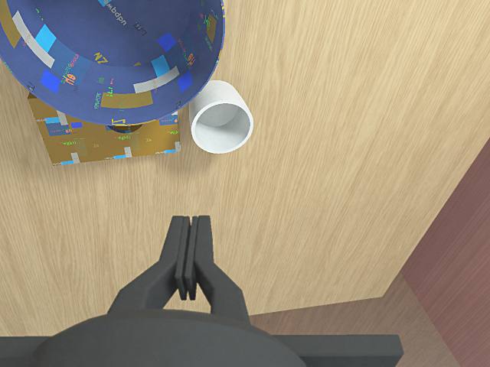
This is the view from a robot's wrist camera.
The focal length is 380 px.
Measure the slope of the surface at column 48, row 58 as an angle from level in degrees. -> 80
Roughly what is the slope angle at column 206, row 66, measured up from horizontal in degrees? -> 89
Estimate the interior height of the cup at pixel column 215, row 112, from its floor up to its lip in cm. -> 4.2
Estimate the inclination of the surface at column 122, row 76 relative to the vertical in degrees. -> 16
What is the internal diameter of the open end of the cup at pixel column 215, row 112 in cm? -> 5.7
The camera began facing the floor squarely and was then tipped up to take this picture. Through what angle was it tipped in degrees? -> 44
